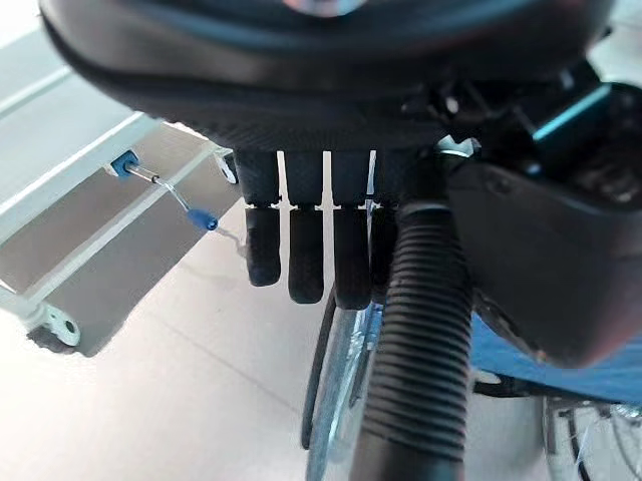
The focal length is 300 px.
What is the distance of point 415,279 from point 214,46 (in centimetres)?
5.6

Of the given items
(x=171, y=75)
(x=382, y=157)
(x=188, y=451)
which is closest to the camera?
(x=171, y=75)

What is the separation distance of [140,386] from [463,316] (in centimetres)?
71.2

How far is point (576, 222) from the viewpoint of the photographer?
4.9 centimetres

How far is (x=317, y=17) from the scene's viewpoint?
49 millimetres

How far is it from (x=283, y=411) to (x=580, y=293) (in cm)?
60.6

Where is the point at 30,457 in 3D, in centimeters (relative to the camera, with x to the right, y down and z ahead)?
(-54.0, 36.6, 52.6)

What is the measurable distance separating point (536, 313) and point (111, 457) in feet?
2.37

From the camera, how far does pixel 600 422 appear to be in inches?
21.72

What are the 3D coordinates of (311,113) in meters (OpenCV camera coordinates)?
(-0.004, -0.026, 0.058)

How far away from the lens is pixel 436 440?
2.04 inches

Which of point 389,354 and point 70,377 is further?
point 70,377

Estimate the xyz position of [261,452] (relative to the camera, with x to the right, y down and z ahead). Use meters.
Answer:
(-0.128, 0.351, 0.534)

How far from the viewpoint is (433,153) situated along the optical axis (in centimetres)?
8.5

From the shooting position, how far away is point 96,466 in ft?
1.71

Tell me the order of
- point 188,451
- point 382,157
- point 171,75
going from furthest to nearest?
1. point 188,451
2. point 382,157
3. point 171,75

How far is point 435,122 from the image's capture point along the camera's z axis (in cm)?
5.8

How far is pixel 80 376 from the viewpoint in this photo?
600 mm

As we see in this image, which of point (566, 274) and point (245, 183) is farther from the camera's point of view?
point (245, 183)

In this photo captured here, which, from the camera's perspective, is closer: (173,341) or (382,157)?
(382,157)

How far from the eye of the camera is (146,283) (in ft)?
2.35

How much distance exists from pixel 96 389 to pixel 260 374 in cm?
31.4

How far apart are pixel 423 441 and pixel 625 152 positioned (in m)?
0.06
